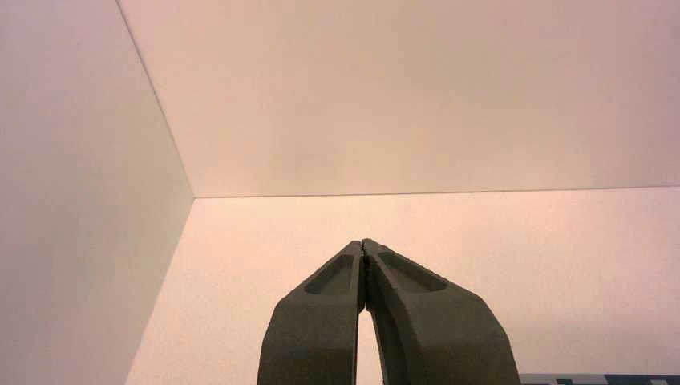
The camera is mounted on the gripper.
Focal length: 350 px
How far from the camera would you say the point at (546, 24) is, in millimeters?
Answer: 464
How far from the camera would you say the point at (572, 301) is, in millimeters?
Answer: 523
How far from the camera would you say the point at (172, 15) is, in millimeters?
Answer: 459
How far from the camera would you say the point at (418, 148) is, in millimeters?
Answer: 609
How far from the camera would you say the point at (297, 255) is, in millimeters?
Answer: 592
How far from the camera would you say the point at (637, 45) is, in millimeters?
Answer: 484
